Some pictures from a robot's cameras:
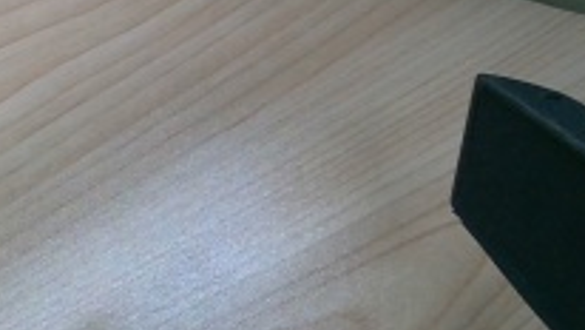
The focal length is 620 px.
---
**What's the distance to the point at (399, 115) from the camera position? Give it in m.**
Roughly 0.165 m

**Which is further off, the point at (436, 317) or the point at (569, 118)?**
The point at (436, 317)

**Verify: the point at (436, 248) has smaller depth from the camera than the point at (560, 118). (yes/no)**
No

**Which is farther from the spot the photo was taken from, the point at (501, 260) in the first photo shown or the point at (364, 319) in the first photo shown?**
The point at (364, 319) in the first photo shown

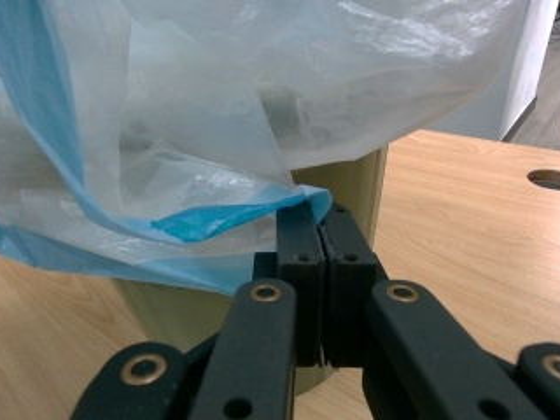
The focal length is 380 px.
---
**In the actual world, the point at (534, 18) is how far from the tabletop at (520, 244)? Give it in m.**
Roughly 1.694 m

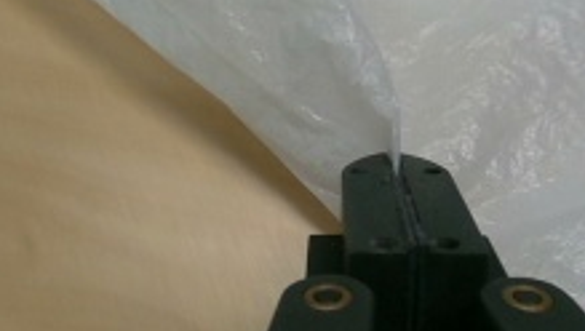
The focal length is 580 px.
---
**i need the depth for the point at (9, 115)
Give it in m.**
Roughly 0.139 m

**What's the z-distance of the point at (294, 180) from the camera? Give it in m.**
Roughly 0.113 m

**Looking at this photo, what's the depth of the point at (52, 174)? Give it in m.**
Roughly 0.131 m

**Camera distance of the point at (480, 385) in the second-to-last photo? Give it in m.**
Roughly 0.051 m

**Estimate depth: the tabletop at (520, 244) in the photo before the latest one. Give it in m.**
Roughly 0.345 m

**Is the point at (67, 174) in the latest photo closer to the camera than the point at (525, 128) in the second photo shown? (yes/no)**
Yes

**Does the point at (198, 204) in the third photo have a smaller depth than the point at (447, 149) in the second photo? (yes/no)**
Yes

